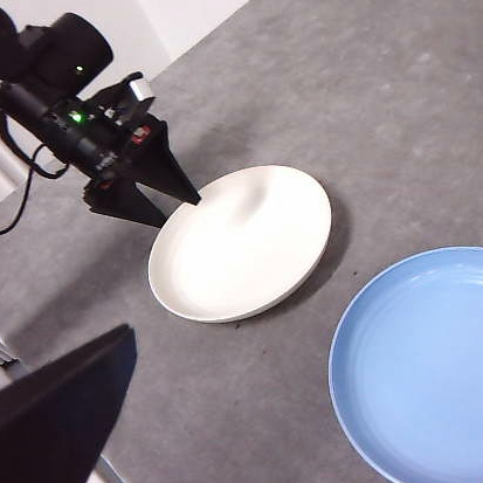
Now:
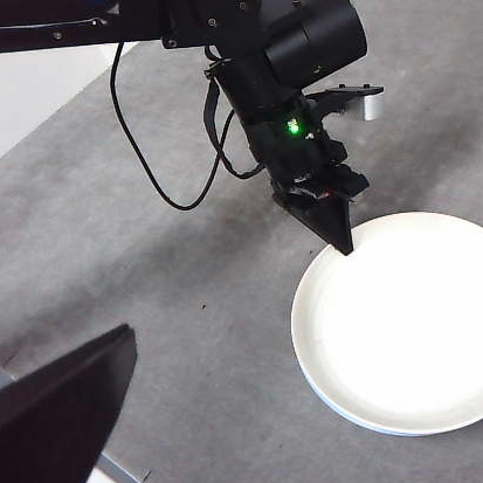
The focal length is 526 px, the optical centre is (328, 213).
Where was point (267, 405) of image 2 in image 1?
[297, 445]
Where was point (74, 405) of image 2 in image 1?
on the gripper
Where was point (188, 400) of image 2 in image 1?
[215, 430]
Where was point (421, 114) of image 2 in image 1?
out of view
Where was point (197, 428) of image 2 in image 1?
[221, 463]
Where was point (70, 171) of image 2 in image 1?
hidden
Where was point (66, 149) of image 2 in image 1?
hidden
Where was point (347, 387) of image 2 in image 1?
[387, 434]
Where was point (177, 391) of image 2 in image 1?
[203, 418]
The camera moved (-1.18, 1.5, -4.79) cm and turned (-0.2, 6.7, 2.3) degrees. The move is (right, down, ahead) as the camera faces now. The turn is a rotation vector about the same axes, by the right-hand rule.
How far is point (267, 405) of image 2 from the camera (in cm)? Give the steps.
Same point in image 1: (297, 445)
Lens distortion: small
Corrected for the turn = (297, 445) rotated by (0.2, -6.7, -2.3) degrees = (244, 448)
Shift in y = 448 − 405 = 43 px
Pixels from centre = 448 − 213 = 235 px
Depth = (focal length × move down − pixels from centre × move ahead) ÷ shift = (526 × 1.5 − 235 × (-4.79)) ÷ 43 = (789 − (-1125.65)) ÷ 43 = 1914.65 ÷ 43 = 44.5 cm
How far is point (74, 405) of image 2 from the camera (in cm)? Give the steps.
Same point in image 1: it moves with the camera, so can't triangulate
Depth ≈ 9.8 cm
